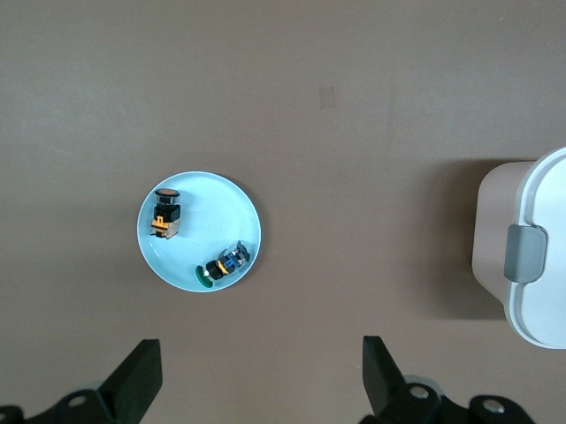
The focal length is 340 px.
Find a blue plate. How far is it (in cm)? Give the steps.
Location: (239, 199)
Endpoints: (137, 231), (260, 231)
Apparent size = 260 − 137 = 123 px
True size ≈ 18.3 cm
Depth = focal length × true size / apparent size = 340 × 18.3 / 123 = 50.6 cm
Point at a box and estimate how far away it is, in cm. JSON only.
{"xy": [539, 265], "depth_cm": 37.0}
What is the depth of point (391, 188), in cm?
51.1
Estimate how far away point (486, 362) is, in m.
0.56
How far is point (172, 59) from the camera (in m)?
0.48
